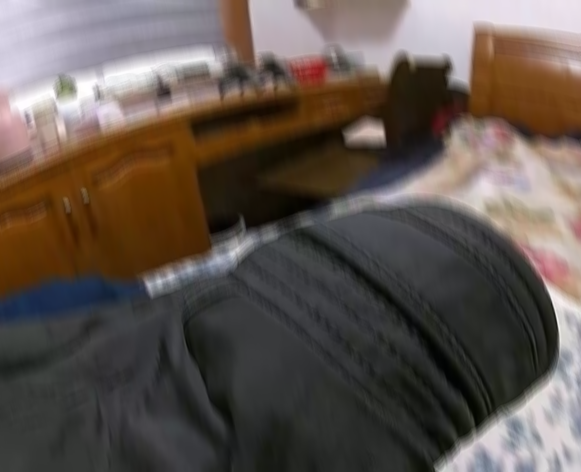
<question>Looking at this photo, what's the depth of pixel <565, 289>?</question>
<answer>About 46.8 cm from the camera.</answer>
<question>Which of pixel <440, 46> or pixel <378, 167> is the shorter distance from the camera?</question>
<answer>The closer one is pixel <378, 167>.</answer>
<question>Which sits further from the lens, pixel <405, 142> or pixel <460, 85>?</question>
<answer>The farther one is pixel <460, 85>.</answer>
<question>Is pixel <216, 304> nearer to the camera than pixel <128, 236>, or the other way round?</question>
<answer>That would be pixel <216, 304>.</answer>
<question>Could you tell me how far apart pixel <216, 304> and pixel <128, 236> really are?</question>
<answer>Close to 103.4 cm.</answer>
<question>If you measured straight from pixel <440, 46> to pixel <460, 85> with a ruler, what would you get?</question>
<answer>Around 22.9 cm, point to point.</answer>
